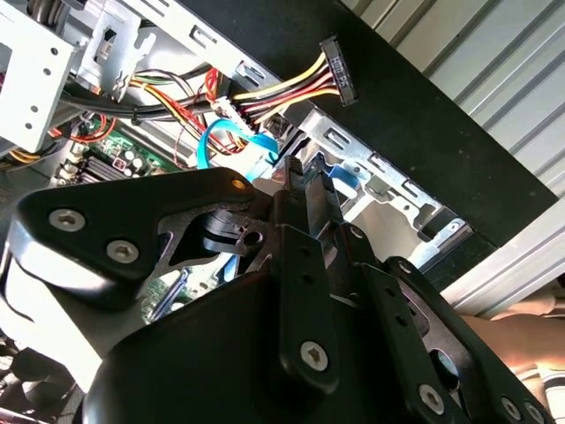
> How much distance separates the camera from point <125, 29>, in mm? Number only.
232
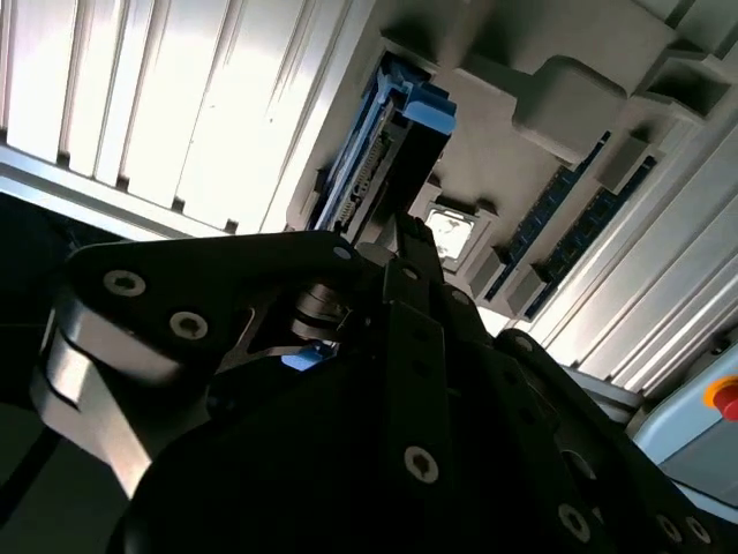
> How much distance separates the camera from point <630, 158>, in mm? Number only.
291
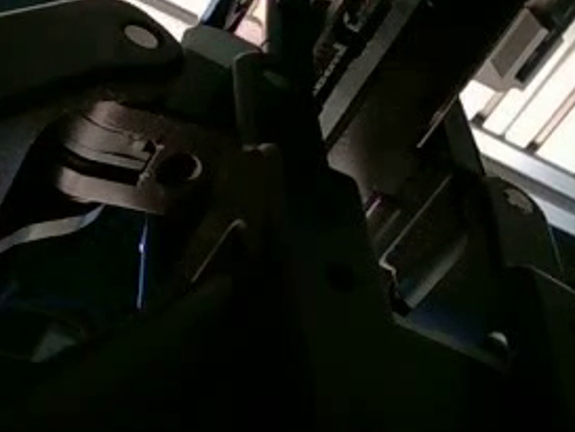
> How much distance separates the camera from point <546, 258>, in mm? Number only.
118
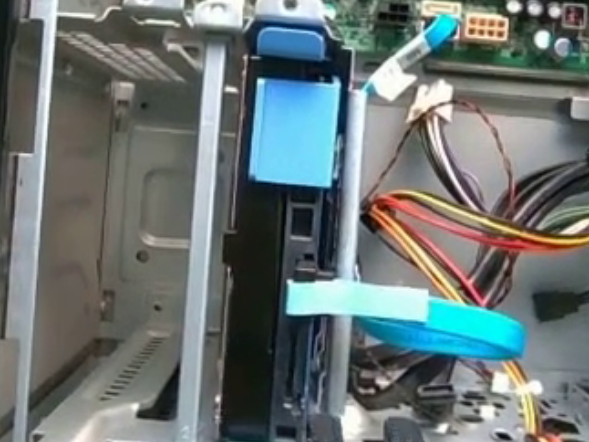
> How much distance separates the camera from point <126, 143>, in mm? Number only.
332
